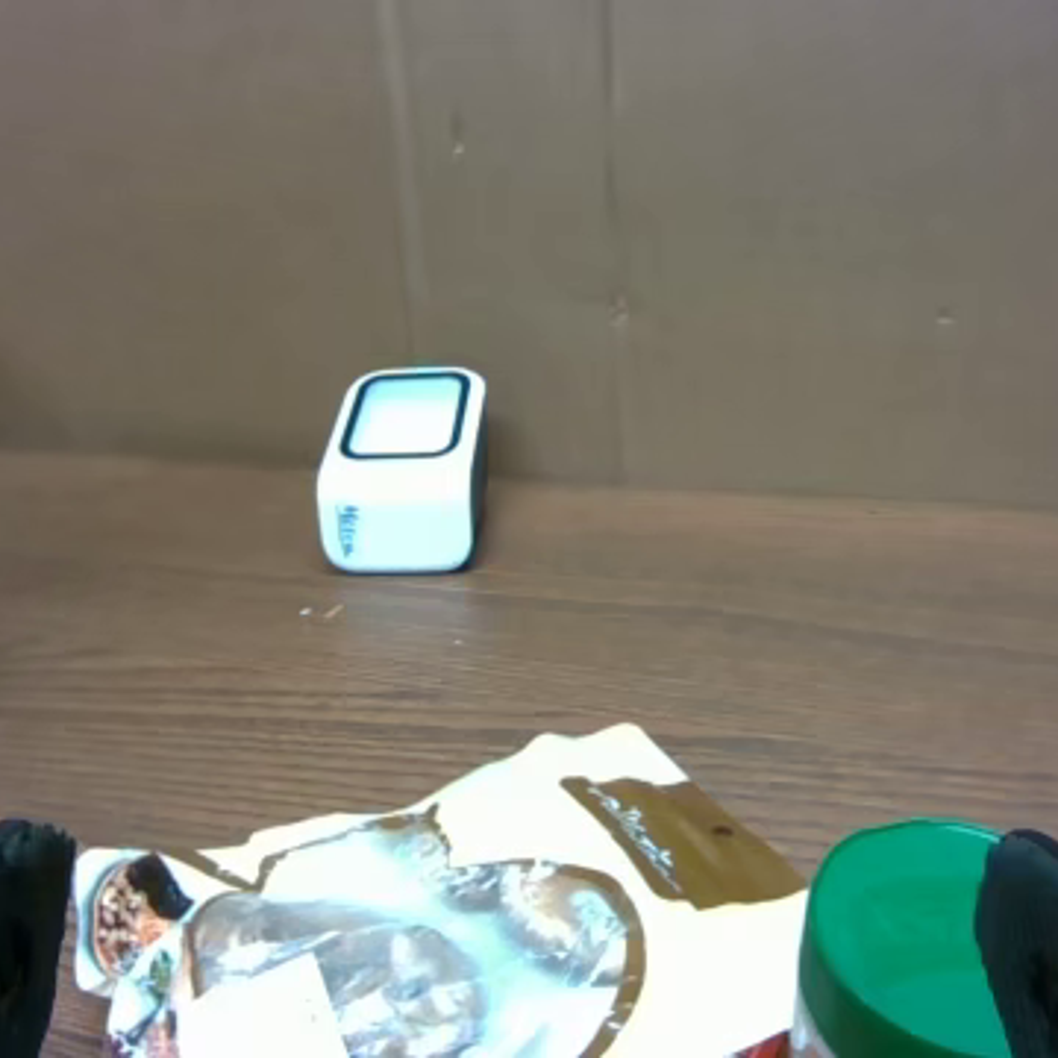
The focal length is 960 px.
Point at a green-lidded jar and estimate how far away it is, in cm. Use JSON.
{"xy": [891, 974], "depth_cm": 19.8}
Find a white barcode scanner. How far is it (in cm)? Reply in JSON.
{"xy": [407, 451], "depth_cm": 55.9}
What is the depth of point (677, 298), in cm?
60.1
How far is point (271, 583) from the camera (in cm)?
56.0
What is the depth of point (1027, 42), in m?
0.487
